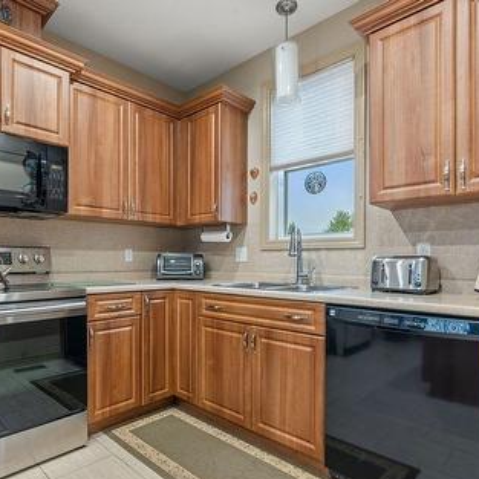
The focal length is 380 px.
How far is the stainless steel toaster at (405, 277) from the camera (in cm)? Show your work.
Edges: (370, 274), (440, 274)
True size ≈ 36.6 cm
Size in pixels = 440 - 370 = 70 px
Distance from the camera = focal length * true size / size in pixels = 380 * 36.6 / 70 = 198.7 cm
